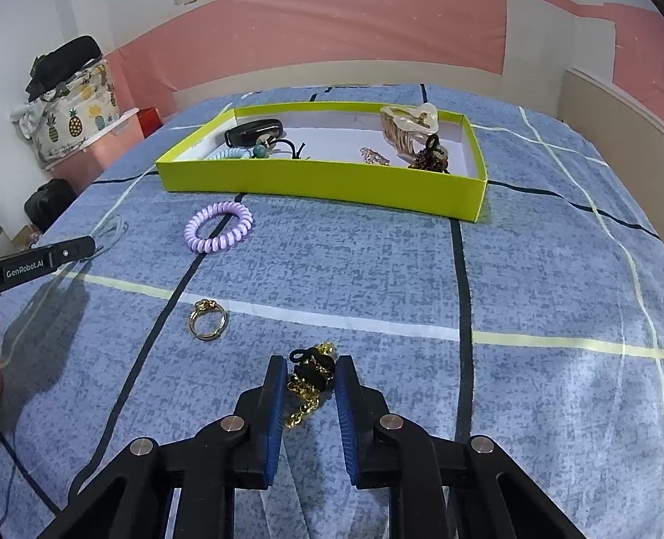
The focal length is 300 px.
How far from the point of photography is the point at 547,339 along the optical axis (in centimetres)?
12.8

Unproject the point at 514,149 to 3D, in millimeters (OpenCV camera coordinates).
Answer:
(213, -142, 281)

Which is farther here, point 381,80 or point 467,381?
point 381,80

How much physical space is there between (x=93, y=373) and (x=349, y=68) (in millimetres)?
1451

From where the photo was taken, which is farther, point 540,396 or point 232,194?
point 232,194

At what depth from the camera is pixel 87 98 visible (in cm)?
83.4

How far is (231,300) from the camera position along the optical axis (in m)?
0.158

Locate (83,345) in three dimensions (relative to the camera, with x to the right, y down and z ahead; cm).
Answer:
(-15.9, 4.6, 13.9)

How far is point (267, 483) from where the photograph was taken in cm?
5.9

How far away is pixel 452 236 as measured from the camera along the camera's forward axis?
183mm

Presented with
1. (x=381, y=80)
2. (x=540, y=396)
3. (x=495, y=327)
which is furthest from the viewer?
(x=381, y=80)

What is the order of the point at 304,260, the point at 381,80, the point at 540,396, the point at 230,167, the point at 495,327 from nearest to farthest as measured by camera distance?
the point at 540,396 < the point at 495,327 < the point at 304,260 < the point at 230,167 < the point at 381,80

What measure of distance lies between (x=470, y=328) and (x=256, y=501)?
0.125m

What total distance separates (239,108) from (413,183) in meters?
0.263

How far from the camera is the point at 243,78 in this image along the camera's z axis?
4.178 feet

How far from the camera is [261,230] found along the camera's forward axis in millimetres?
197

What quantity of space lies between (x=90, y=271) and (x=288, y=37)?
141.1cm

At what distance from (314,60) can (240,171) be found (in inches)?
51.56

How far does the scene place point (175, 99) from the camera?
4.593 feet

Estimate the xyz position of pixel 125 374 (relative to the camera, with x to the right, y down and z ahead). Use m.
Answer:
(-0.111, 0.055, 0.127)

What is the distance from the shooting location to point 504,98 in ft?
3.379

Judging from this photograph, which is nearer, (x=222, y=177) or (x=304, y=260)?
(x=304, y=260)

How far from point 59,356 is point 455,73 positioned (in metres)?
1.500
